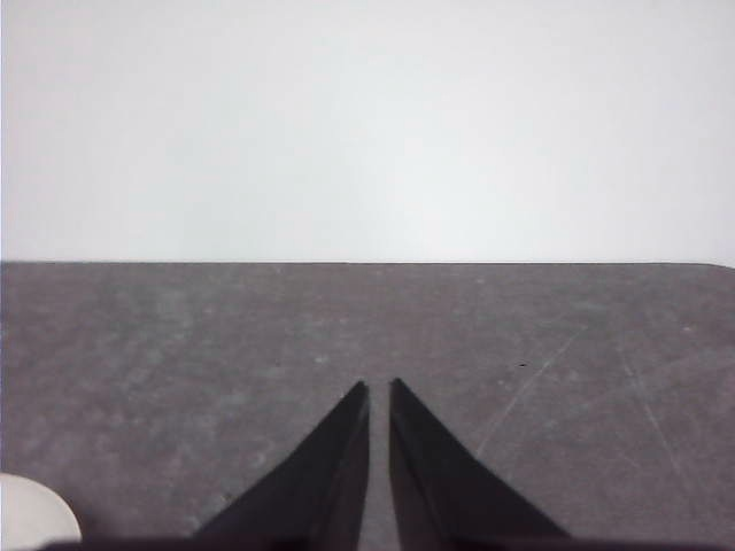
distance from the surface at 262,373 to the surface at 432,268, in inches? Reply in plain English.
Around 13.8 in, point to point.

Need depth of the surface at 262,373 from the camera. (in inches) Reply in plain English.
Somewhere near 18.4 in.

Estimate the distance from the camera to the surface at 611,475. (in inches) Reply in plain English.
That's 13.7 in.

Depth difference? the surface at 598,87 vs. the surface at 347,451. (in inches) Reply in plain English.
by 22.8 in

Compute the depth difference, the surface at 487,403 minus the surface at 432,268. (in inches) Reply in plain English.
Looks like -12.6 in.

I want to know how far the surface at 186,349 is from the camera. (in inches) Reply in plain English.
20.0 in or so.

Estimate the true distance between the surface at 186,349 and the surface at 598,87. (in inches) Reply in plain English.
My estimate is 23.1 in.

